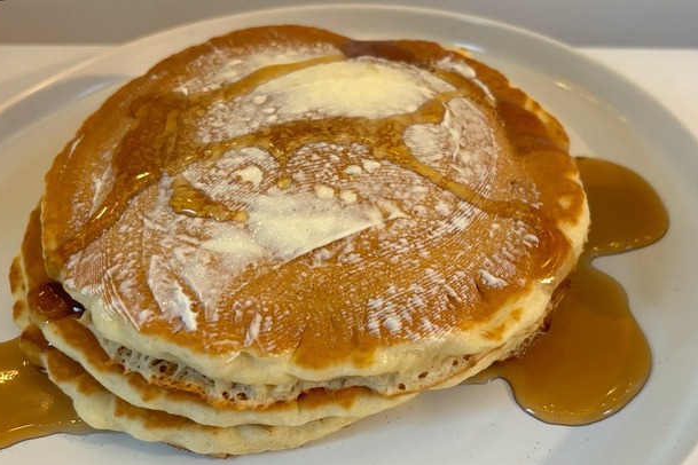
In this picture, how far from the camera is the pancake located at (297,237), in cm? 24.0 cm
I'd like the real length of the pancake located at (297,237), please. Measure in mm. 140 mm
